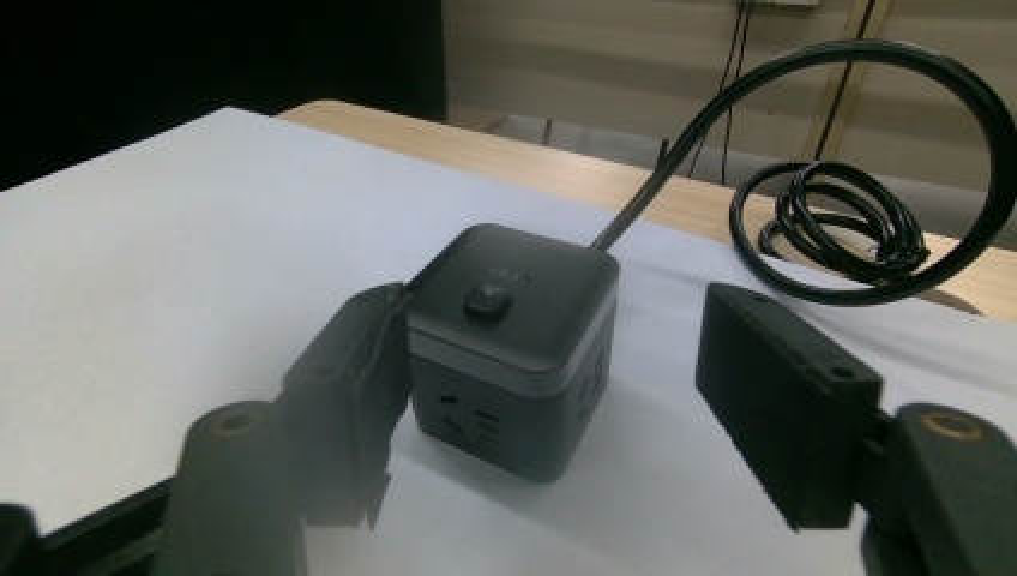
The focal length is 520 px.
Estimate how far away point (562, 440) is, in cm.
16.2
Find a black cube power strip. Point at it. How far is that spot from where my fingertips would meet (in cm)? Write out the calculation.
Where the fingertips would meet: at (548, 317), depth ~ 11.2 cm
Black cube power strip: at (514, 294), depth ~ 16.0 cm
Forward = object depth - fingertip depth = 16.0 - 11.2 = 4.8 cm
Right of the fingertips ~ -0.7 cm
Down from the fingertips ~ -0.4 cm
Distance = sqrt(forward**2 + right**2 + down**2) = sqrt(4.8**2 + (-0.7)**2 + (-0.4)**2) = 4.9 cm
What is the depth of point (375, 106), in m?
1.04
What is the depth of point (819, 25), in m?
1.08
